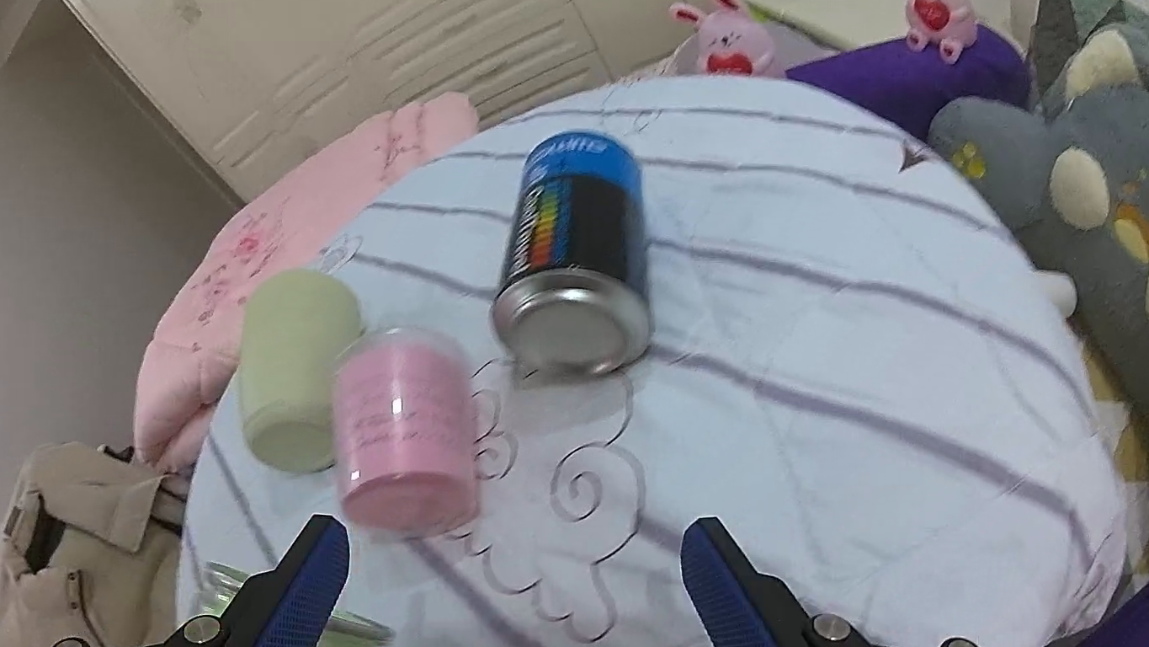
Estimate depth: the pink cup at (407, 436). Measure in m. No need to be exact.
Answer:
I'd say 0.19 meters.
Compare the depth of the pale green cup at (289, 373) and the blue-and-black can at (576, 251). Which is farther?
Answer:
The pale green cup is farther.
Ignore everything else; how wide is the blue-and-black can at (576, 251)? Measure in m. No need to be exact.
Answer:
About 0.06 meters, judging by the image.
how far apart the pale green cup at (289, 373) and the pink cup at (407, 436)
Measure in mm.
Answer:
The distance is about 103 millimeters.
